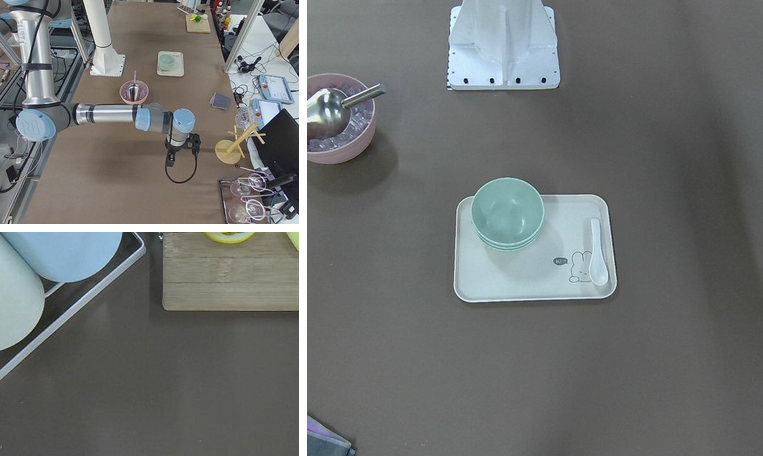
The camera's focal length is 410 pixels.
(1) How far apart are the spot at pixel (190,441) and the mug rack near (57,326) in real space, point to point in millimeters?
Solution: 156 mm
(2) Please compare the spot at pixel (55,263) and the spot at pixel (66,410) and say which is nearer to the camera.
Solution: the spot at pixel (55,263)
(3) What distance is the mug rack near (57,326) from the camera at in millimeters?
Solution: 380 mm
(4) Does the gap between the lens and the spot at pixel (139,400) exceed 540 mm? Return a boolean.
Solution: false
(5) how far behind the spot at pixel (82,255), depth-wise, is the spot at pixel (190,441) in millimeters?
Solution: 74 mm
(6) Judging from the image, how far is the spot at pixel (66,410) from the spot at pixel (250,417) in millimeters?
Solution: 163 mm
(7) Is the spot at pixel (250,417) at less than 180 mm from the camera? Return a boolean.
Solution: false
